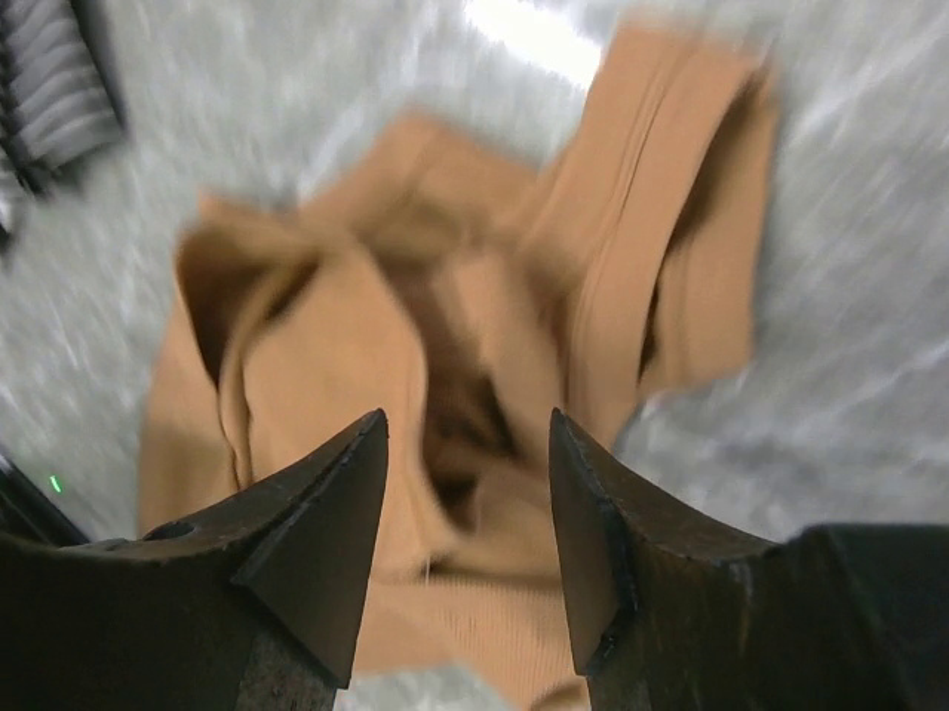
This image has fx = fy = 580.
Q: Tell me the sideways offset of the striped cloth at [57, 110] relative to the end effector.
A. right by 8 inches
B. left by 8 inches
A: B
Q: Along the approach axis, how far is the striped cloth ahead of the jaws?
A. 2 inches
B. 1 inch
C. 4 inches
D. 7 inches
A: D
